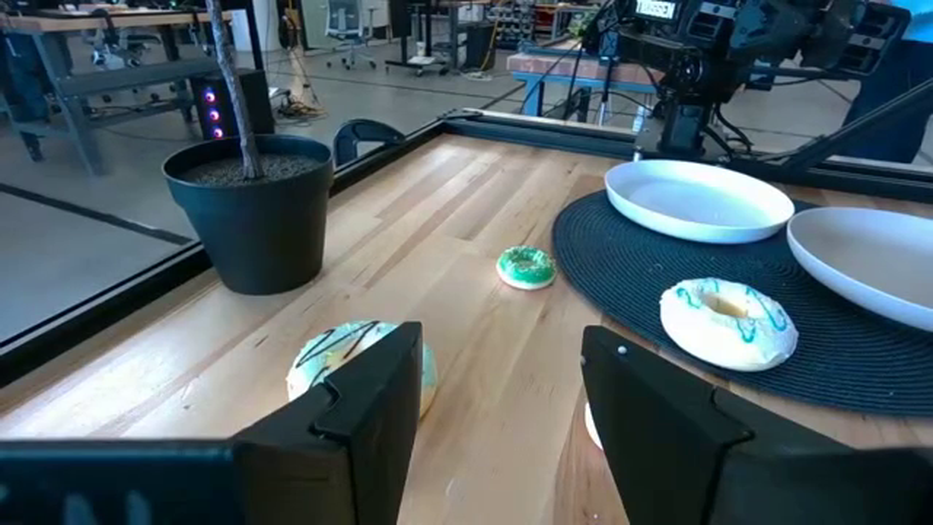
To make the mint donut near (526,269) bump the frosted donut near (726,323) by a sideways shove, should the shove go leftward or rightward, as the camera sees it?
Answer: rightward
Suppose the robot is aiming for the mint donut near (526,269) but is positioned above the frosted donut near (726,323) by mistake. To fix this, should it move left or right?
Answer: left
